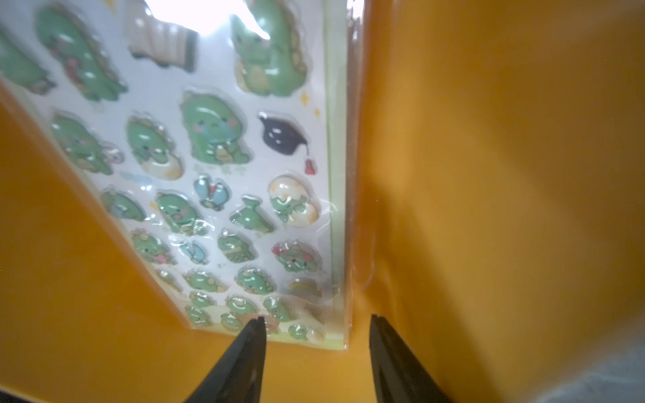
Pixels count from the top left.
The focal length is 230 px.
Could you tell me how far apart the green dinosaur sticker sheet @ <216, 139> and the spot at pixel <209, 17> really are? Report lengths in inches.
Answer:
1.2 inches
How far from the camera would you say the spot at pixel <199, 84> is? Report lengths in inches.
Answer:
2.4 inches
does the camera sit more than 1 inch from the green dinosaur sticker sheet @ <216, 139>
True or false?
Answer:
True
What is the range offset of the spot at pixel <91, 198> behind the spot at pixel <209, 17>? Report lengths in inches.
Answer:
1.4 inches
I need to know which is nearer the camera, the spot at pixel <263, 220> or the spot at pixel <306, 93>.
Answer:
The spot at pixel <306, 93>
How much distance separates the camera from the spot at pixel <286, 103>? Report lengths in inches.
Answer:
2.5 inches
